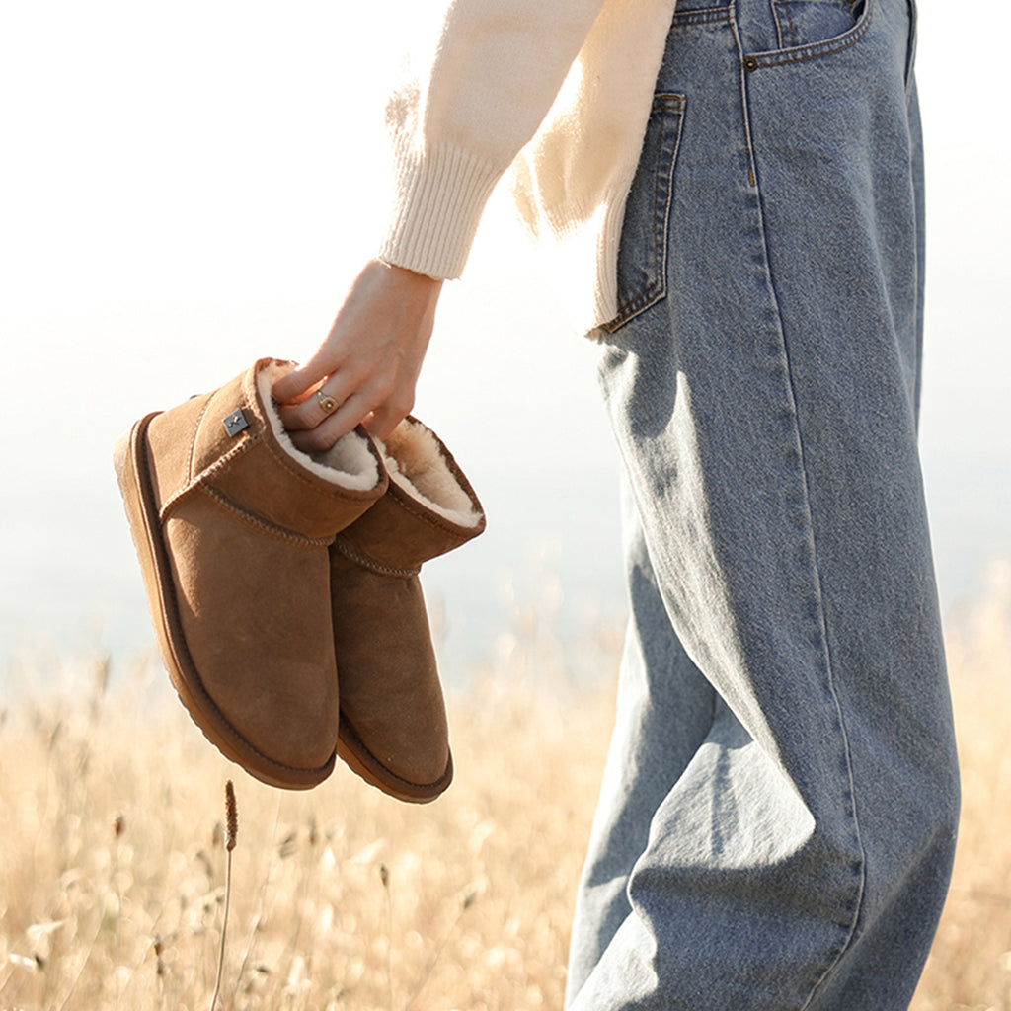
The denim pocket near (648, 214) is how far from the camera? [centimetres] roughly 96.7 centimetres
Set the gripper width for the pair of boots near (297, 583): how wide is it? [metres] roughly 0.218 metres
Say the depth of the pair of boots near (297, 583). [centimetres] roughly 102.1 centimetres
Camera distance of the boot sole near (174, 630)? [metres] roughly 1.014 metres
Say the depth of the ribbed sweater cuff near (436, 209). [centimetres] roughly 95.3 centimetres
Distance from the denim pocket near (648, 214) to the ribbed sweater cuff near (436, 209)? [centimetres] roughly 12.5 centimetres
